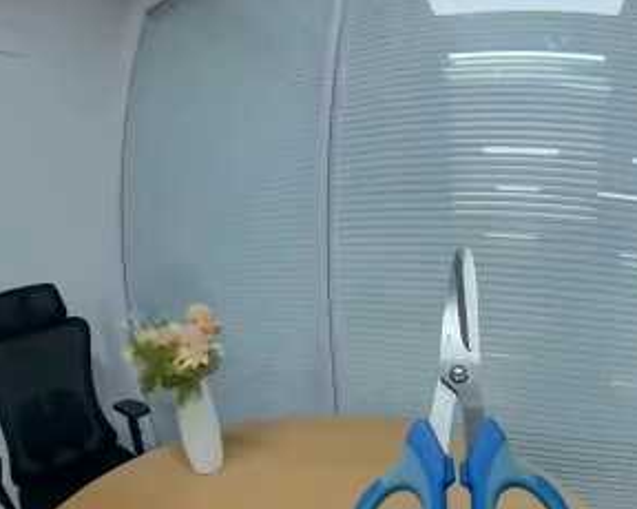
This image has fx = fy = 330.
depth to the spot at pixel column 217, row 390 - 50.6 in.
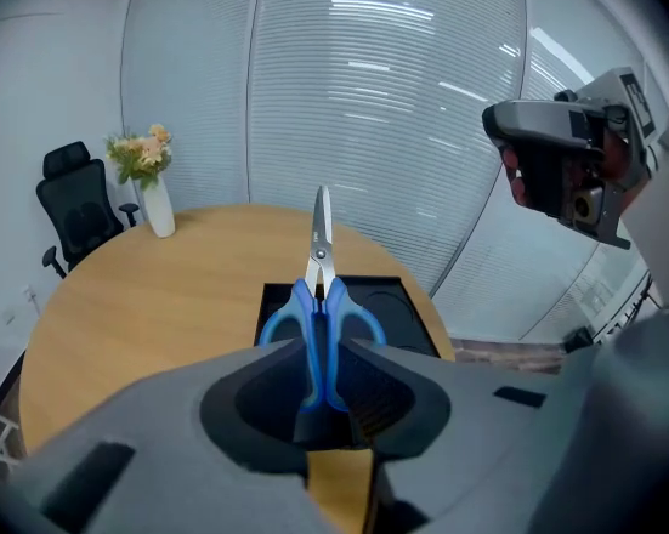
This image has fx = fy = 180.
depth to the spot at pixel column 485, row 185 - 24.3 in.
